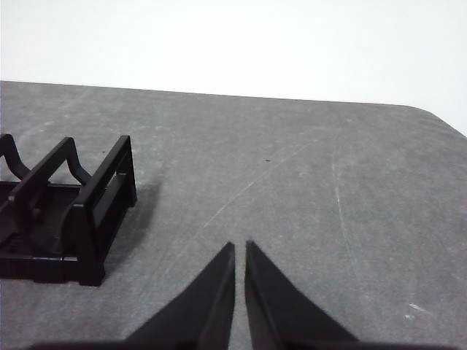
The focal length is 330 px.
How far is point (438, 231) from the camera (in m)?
0.352
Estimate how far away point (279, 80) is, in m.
0.697
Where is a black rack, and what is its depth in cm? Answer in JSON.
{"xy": [60, 251], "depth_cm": 25.7}
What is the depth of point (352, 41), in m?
0.660
